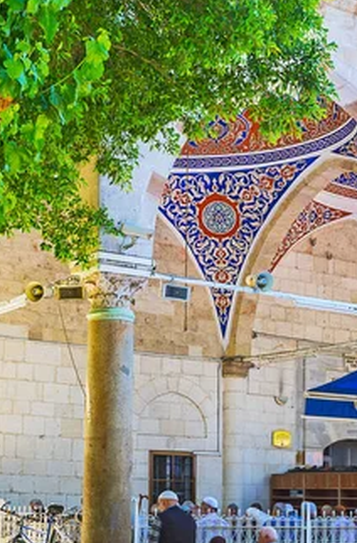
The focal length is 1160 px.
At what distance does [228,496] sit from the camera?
47.6ft

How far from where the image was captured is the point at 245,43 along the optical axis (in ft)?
19.9

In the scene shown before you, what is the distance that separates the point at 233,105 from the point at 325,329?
367 inches

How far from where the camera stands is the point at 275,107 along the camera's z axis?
701 centimetres

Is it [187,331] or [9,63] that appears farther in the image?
[187,331]

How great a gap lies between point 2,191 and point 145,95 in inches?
74.9

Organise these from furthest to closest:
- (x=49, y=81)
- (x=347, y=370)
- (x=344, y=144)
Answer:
(x=347, y=370) > (x=344, y=144) > (x=49, y=81)

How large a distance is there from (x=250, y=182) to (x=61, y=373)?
3142mm

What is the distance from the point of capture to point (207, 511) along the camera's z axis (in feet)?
35.3

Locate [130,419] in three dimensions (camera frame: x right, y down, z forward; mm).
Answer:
(-372, 1141, 8941)

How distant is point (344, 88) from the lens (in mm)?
10962

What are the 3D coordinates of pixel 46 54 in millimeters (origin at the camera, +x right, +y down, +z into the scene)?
(-472, -772, 4213)

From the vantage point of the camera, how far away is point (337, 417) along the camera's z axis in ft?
26.7

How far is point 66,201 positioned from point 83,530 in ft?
8.59

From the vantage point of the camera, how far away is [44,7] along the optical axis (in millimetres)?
4113

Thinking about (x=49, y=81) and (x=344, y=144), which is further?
(x=344, y=144)

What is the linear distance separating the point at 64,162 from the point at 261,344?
9.16m

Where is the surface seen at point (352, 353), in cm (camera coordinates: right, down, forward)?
(241, 113, 1600)

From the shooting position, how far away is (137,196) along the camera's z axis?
9.28m

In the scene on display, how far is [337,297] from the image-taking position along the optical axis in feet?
52.0

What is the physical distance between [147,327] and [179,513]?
243 inches

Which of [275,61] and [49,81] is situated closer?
[49,81]

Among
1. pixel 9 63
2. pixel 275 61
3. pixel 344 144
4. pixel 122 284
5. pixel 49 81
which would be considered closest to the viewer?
pixel 9 63
